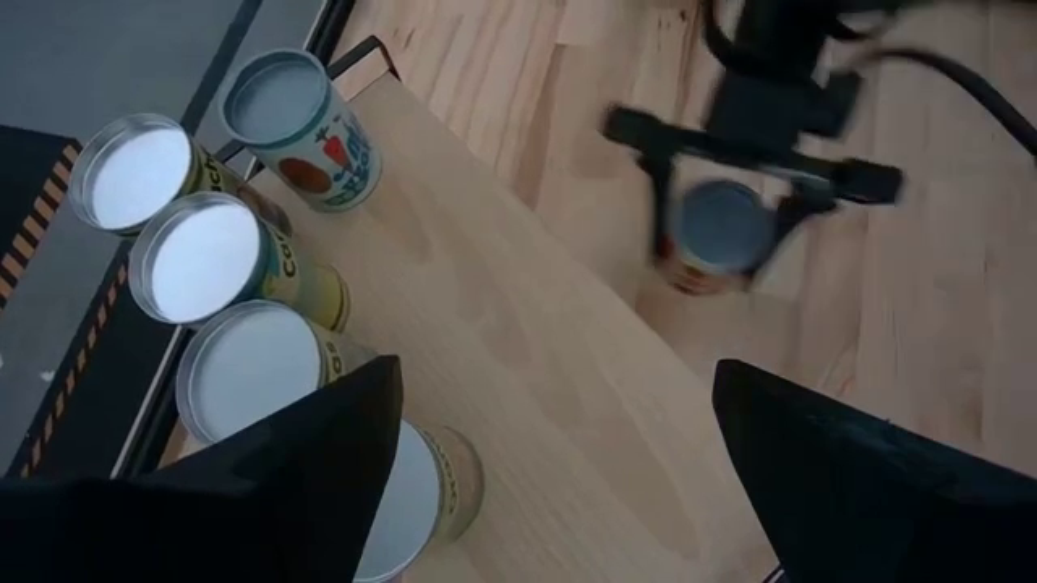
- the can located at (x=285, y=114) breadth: 0.057m.
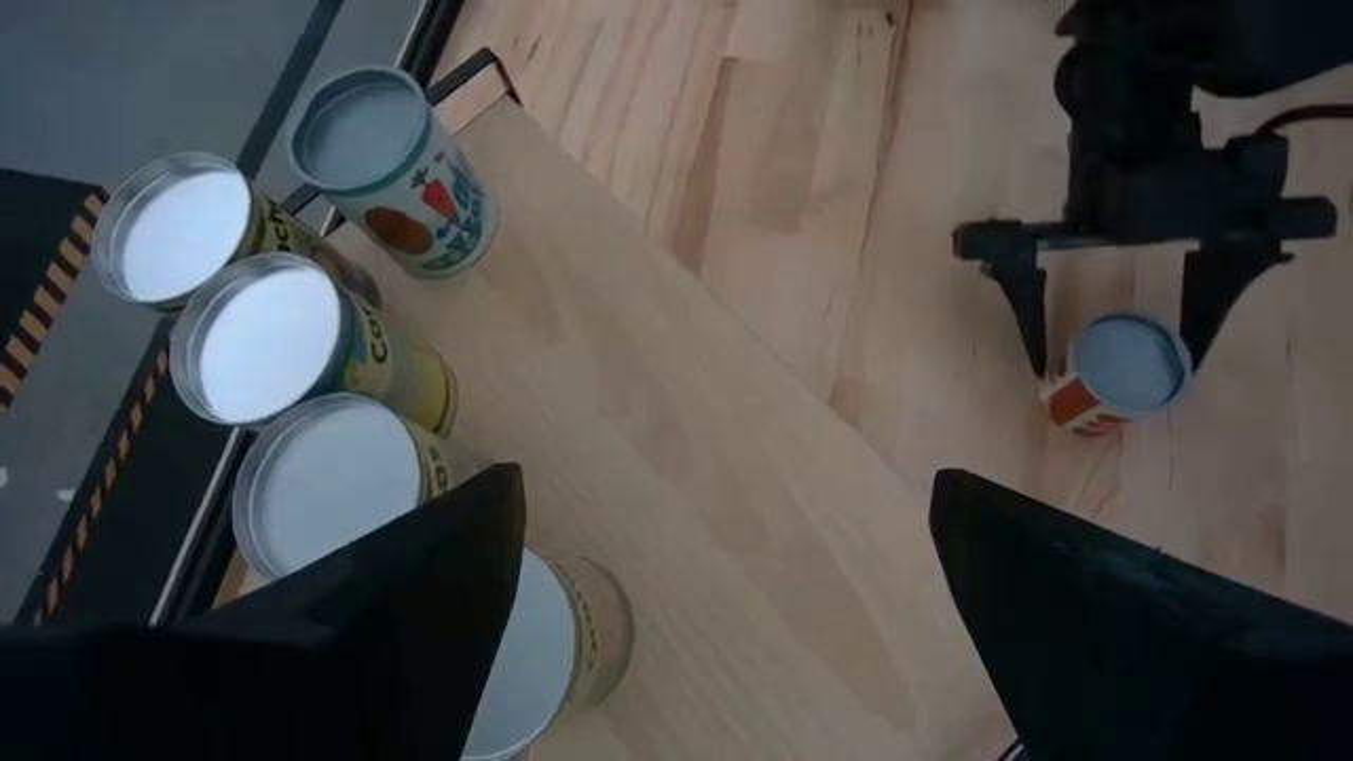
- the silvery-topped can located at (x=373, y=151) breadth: 0.056m.
